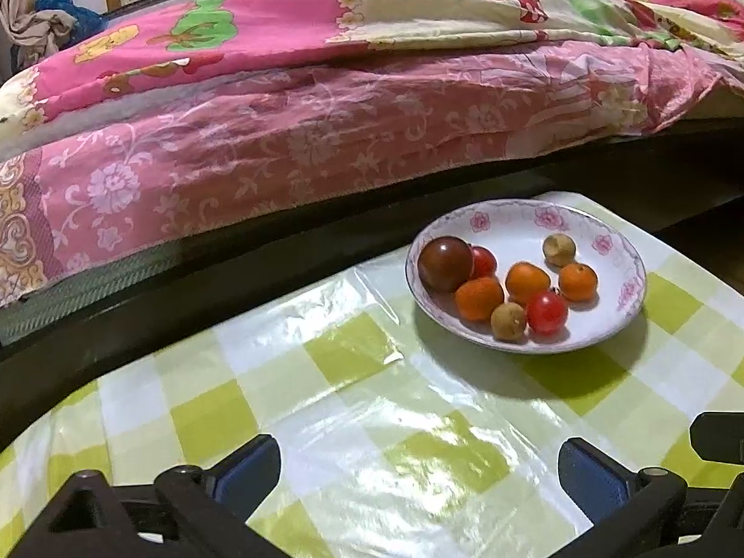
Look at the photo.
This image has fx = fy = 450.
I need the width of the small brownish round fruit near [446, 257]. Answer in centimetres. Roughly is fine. Roughly 4 cm.
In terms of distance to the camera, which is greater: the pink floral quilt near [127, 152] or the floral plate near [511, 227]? The floral plate.
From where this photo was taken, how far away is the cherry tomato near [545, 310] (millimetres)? Roughly 293 mm.
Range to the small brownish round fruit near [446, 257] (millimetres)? Roughly 317 mm.
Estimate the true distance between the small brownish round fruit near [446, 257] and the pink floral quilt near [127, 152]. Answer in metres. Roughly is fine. Roughly 0.26 m.
